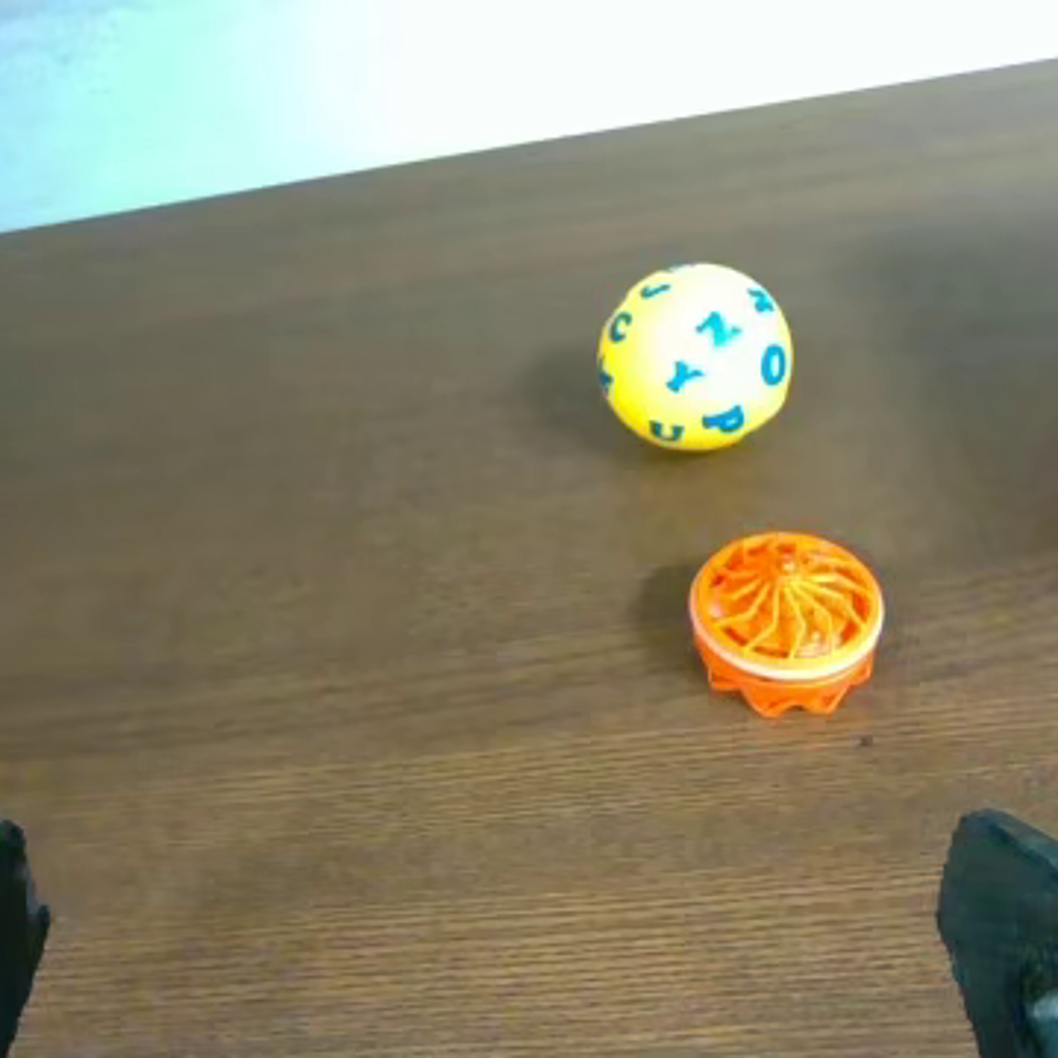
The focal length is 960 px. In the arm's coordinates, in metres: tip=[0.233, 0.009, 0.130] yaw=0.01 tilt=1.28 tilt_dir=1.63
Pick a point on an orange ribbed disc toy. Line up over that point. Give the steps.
Orange ribbed disc toy: pixel (789, 621)
Spot straight below the gripper: below the image
Gap right in the image ≈ 0.061 m
Gap up in the image ≈ 0.124 m
Image right, in the arm's axes = (cos(yaw), sin(yaw)) = (cos(0.01), sin(0.01)) = (1.000, 0.010)
Image up, in the arm's axes = (-sin(yaw), cos(yaw)) = (-0.010, 1.000)
Move = gap right × image right + gap up × image up = 0.061 × (1.000, 0.010) + 0.124 × (-0.010, 1.000) = (0.060, 0.125) m
Goal = tip + move = (0.233, 0.009) + (0.060, 0.125) = (0.293, 0.134) m
Length of the move = √(0.060² + 0.125²) = 0.139 m
Lined up before the move (within 0.02 m)? 0.139 ≥ 0.02, so no
